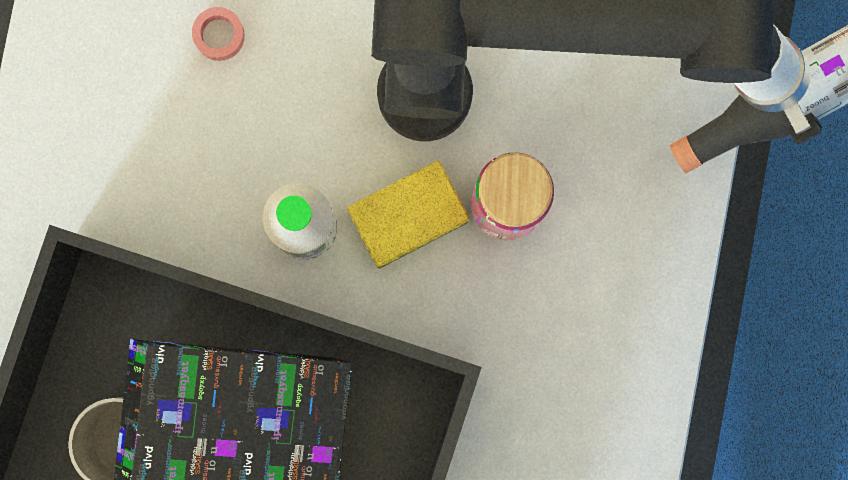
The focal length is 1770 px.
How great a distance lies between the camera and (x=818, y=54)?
153.7cm

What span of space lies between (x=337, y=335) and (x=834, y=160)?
0.709 metres

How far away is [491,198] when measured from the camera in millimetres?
1533

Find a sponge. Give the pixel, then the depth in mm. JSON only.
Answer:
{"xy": [408, 214], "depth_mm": 1650}

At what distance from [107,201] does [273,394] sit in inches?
11.01

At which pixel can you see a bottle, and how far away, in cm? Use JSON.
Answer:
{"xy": [772, 124], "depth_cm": 155.1}

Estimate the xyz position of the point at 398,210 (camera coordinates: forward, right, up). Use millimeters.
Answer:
(1651, -24, 27)

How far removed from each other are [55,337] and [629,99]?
588mm

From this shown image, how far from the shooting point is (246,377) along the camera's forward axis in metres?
1.525

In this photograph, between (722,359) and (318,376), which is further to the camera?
(722,359)

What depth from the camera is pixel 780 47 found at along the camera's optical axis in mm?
1393

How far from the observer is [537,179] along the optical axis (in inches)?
60.39

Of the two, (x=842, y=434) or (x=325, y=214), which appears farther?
(x=842, y=434)

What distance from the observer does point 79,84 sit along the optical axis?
5.534 feet

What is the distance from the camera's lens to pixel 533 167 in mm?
1535

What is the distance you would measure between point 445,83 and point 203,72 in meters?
0.299

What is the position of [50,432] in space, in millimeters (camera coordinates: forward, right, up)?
(1660, -350, -180)

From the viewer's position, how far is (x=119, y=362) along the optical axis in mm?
1665

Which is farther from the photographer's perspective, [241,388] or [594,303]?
[594,303]
